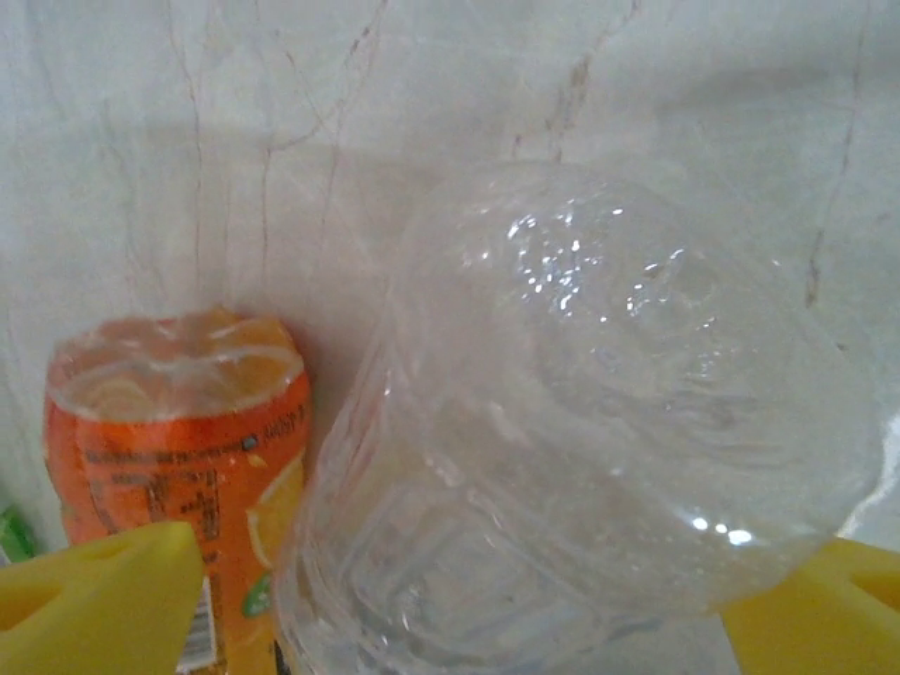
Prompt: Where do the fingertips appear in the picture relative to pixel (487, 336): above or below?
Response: below

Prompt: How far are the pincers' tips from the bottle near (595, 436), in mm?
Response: 38 mm

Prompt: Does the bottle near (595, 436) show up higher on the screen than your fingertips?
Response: yes

